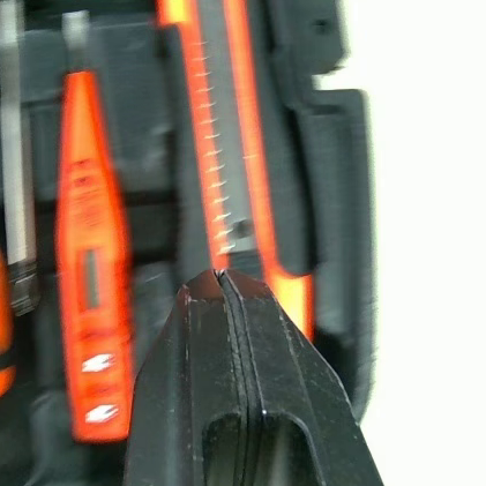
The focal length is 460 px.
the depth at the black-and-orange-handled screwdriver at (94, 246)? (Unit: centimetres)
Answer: 12.8
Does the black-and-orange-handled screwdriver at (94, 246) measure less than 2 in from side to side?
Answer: yep
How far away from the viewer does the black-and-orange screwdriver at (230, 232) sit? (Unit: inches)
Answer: 5.1
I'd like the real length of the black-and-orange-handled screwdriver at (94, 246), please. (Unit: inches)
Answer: 4.9
